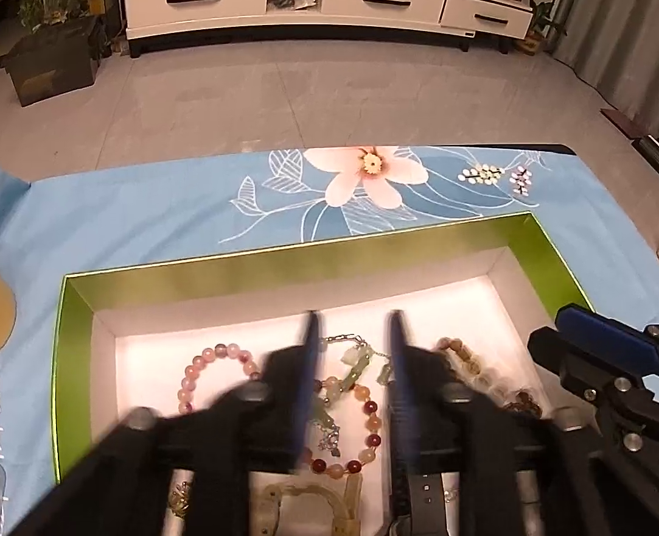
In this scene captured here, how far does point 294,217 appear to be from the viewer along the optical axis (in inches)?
11.16

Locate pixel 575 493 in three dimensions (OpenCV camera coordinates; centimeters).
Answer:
(4.5, 4.5, 5.0)

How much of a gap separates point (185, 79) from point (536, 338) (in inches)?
55.60

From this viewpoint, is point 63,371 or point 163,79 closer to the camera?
point 63,371

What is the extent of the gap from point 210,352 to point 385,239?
4.71 inches

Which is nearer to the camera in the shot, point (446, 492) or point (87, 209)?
point (446, 492)

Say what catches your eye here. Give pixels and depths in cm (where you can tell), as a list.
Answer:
- green jade bead necklace (353, 370)
- blue floral cloth (140, 217): 26.3 cm

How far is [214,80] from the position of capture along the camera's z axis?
119.1 cm

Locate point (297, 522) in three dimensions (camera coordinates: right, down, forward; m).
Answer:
(-0.019, 0.136, 0.165)

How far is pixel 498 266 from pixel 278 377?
0.209 meters

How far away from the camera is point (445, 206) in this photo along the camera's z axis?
1.025 feet

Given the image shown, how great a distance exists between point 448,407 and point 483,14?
6.639 feet

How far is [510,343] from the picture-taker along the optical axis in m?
0.238

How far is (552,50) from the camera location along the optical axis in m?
1.927

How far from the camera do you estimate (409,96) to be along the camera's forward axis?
1.276 metres

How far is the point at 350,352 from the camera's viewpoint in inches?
8.87

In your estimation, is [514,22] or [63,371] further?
[514,22]

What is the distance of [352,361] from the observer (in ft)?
0.729
